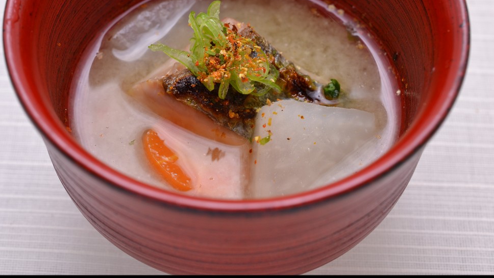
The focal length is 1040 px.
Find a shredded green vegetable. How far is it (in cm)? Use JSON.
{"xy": [223, 56], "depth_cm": 24.4}
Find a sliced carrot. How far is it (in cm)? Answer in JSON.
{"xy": [165, 161], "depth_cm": 24.8}
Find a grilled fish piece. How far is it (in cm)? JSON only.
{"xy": [237, 101], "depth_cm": 25.2}
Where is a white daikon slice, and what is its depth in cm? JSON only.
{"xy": [309, 147], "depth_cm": 24.5}
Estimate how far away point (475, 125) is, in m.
0.291
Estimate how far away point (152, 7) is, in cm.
27.9
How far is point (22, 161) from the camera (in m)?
0.285
